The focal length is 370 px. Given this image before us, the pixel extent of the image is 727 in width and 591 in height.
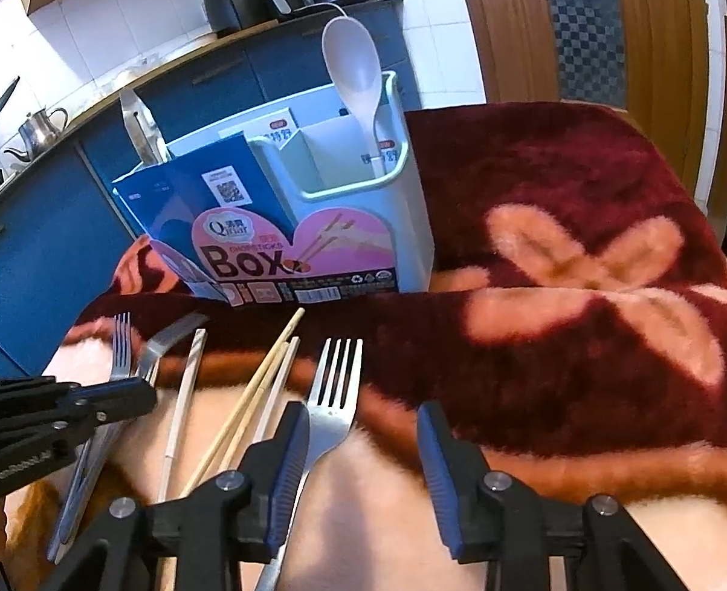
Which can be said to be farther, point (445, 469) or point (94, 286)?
point (94, 286)

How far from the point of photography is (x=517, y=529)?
0.059m

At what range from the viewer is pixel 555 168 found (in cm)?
25.8

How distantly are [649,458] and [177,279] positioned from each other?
38.2 centimetres

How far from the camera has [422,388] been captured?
0.522ft

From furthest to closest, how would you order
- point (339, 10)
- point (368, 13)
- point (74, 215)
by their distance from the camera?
point (368, 13)
point (339, 10)
point (74, 215)

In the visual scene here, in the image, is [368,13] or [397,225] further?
[368,13]

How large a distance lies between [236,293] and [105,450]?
13.7 centimetres

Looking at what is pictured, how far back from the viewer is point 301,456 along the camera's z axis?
0.329ft

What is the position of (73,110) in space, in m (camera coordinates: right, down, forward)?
(-0.899, -0.598, 0.783)

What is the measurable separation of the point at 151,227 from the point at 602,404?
0.266m

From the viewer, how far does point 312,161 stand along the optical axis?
21.6cm

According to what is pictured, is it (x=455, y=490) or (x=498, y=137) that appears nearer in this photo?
(x=455, y=490)

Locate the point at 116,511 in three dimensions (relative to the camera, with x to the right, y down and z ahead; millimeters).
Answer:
(-56, 48, 59)

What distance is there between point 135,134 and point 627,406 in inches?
13.42

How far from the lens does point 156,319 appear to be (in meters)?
0.260

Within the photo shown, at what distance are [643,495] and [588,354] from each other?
0.069 m

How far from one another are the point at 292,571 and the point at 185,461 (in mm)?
84

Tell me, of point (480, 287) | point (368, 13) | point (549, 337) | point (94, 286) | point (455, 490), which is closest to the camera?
point (455, 490)

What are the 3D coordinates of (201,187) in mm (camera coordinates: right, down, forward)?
(-83, -56, 172)

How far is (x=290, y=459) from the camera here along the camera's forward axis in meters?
0.092

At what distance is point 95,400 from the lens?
15.2 cm

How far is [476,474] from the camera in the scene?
8.1 centimetres
